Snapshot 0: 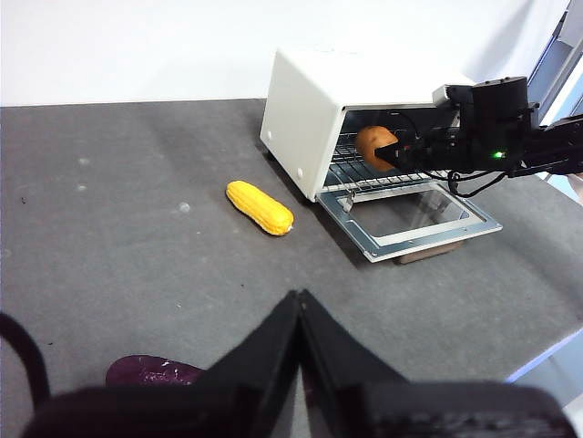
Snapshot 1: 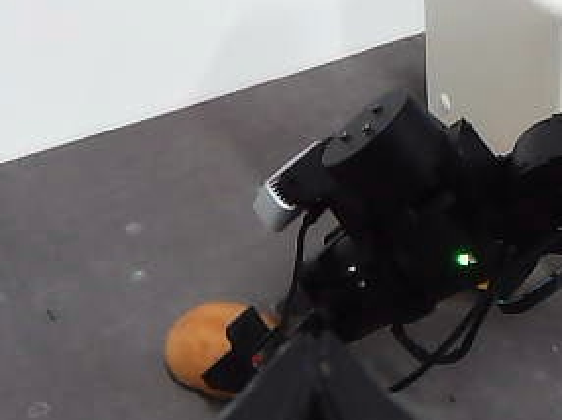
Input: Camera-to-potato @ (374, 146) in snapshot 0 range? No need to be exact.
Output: 70 cm
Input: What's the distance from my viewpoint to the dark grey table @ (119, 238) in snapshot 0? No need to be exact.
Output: 55 cm
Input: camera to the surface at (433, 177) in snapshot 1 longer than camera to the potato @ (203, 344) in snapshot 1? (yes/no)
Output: no
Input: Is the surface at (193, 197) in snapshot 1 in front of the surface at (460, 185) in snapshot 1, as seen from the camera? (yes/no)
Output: no
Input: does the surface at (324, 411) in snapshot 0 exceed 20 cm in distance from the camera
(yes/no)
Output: no
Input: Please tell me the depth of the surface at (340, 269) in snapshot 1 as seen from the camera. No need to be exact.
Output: 50 cm
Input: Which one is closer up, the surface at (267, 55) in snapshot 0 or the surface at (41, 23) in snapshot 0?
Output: the surface at (41, 23) in snapshot 0
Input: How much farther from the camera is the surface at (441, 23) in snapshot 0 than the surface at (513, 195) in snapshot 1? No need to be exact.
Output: 68 cm
